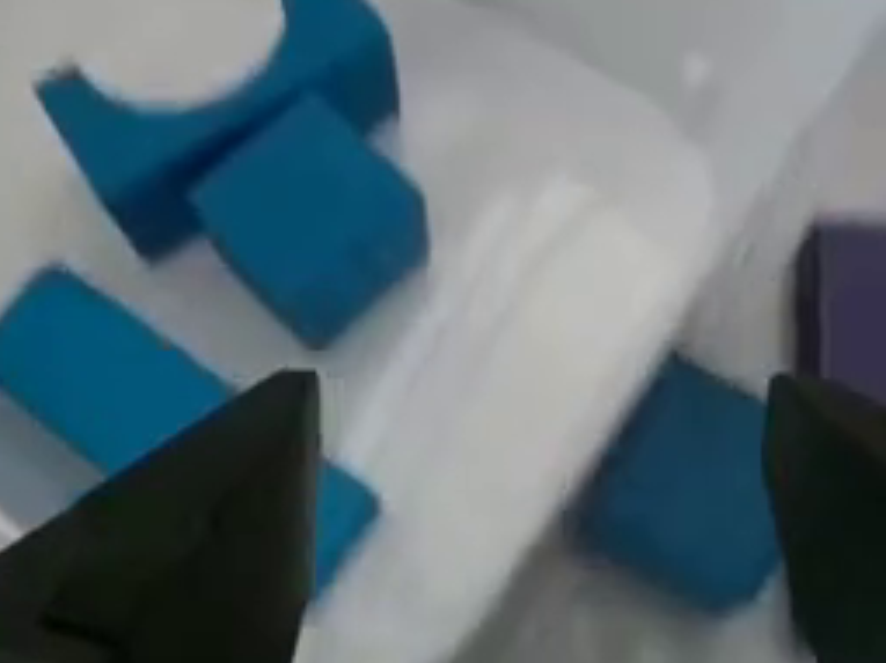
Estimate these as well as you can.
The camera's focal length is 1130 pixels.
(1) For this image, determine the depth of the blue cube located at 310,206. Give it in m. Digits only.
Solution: 0.194
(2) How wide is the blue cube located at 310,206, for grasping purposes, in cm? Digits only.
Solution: 3.2
